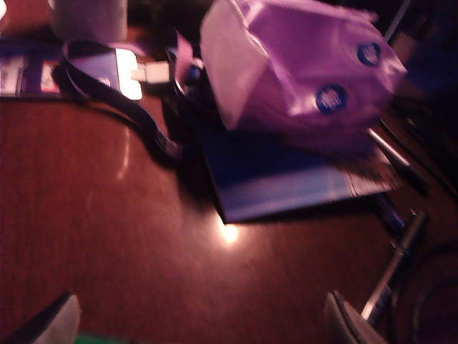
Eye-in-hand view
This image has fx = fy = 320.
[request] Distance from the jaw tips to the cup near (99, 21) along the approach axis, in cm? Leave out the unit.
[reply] 24.3
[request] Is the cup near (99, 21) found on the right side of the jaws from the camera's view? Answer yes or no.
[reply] No.
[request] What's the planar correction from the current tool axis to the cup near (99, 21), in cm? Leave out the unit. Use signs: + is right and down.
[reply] -11.2, -4.4
